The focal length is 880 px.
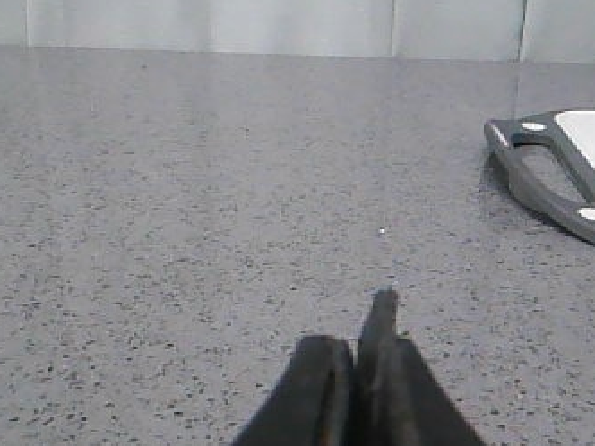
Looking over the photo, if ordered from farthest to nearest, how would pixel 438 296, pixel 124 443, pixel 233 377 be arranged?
pixel 438 296, pixel 233 377, pixel 124 443

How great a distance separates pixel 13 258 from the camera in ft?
1.278

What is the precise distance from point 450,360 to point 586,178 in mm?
203

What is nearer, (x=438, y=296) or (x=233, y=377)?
(x=233, y=377)

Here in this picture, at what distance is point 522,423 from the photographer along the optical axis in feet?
0.908

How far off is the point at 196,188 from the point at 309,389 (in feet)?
1.211

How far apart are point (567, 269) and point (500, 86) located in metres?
0.333

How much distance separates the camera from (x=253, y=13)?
765 mm

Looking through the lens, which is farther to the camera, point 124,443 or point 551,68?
point 551,68

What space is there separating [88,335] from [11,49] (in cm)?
50.8

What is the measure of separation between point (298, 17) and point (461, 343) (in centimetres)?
50.0

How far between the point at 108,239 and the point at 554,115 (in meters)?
0.326

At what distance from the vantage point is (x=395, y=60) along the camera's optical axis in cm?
77.2

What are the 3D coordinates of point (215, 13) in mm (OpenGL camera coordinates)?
(-70, 182, -766)

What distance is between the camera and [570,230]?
412 millimetres

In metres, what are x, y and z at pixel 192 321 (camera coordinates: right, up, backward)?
(-0.039, -0.037, -0.338)

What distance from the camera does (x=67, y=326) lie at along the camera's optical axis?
33.5 centimetres

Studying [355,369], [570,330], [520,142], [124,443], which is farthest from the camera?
[520,142]

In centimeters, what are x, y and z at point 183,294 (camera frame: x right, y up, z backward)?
(-4.5, -2.9, -35.8)

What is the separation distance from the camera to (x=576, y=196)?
46.3cm

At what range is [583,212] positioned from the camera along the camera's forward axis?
1.381 feet

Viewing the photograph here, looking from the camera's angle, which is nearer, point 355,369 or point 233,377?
point 355,369

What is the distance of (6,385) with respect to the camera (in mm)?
299
